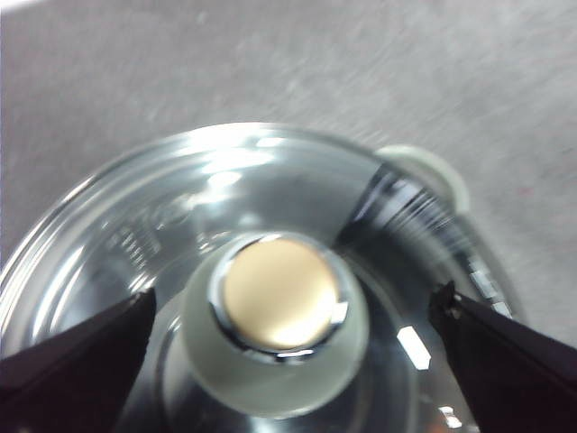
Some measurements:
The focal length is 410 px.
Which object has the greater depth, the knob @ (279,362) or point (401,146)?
point (401,146)
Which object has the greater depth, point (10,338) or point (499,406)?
point (10,338)
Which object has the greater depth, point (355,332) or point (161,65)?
point (161,65)
